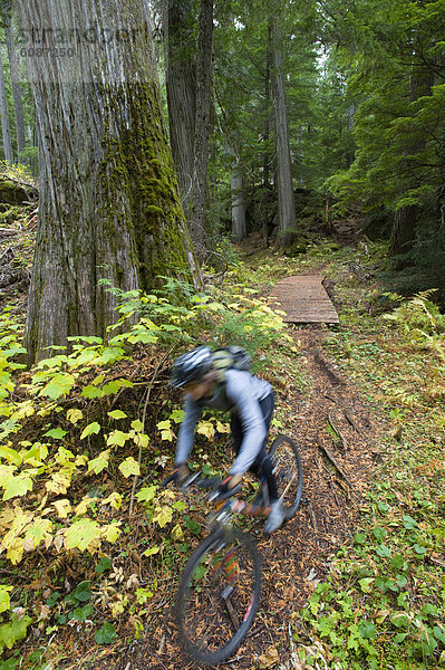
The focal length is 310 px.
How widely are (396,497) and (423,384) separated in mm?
2233

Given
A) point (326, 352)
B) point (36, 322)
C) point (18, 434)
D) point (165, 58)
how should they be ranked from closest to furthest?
point (18, 434) → point (36, 322) → point (326, 352) → point (165, 58)

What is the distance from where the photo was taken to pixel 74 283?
382 centimetres

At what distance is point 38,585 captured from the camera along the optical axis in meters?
2.43

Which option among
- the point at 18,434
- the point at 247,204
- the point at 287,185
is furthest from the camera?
the point at 247,204

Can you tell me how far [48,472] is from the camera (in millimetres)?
2953

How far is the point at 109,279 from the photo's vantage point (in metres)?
3.74

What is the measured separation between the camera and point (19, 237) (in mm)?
6688

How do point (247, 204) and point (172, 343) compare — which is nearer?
point (172, 343)

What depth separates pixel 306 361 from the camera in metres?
5.90

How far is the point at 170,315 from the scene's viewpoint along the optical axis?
3.69 m

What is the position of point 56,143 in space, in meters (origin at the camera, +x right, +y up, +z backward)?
(-2.00, 2.30, -3.76)

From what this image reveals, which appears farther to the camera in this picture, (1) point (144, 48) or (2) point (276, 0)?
(2) point (276, 0)

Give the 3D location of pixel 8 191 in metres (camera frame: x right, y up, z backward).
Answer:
(-5.26, 3.52, -7.66)

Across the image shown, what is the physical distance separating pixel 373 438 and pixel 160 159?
4594 millimetres

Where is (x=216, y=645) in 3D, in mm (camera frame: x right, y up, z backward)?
(-39, -2187, -2195)

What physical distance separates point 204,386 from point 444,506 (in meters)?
2.59

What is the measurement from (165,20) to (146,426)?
9538mm

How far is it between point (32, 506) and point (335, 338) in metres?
5.81

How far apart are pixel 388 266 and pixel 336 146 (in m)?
11.5

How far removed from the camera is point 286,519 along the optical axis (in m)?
2.95

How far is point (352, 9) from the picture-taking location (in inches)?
280

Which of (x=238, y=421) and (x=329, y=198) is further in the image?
(x=329, y=198)
